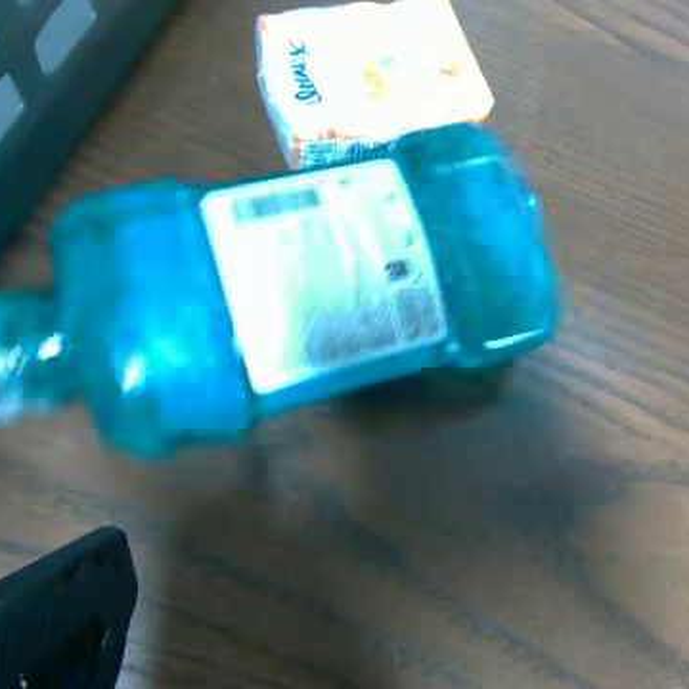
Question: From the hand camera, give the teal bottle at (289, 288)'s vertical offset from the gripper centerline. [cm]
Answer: Move 1.5 centimetres up.

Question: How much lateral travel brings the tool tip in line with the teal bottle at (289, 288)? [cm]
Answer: From here, 3.4 centimetres to the left.

